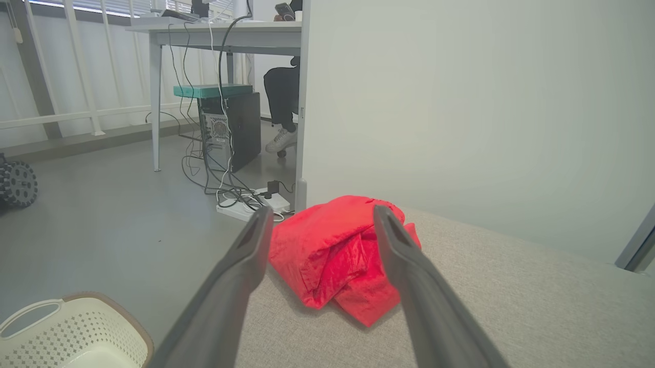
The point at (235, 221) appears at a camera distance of 1095 millimetres.
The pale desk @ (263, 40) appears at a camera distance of 852 millimetres.
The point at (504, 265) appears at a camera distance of 366 millimetres.
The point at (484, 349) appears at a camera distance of 51 millimetres.
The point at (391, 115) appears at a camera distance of 735 millimetres.
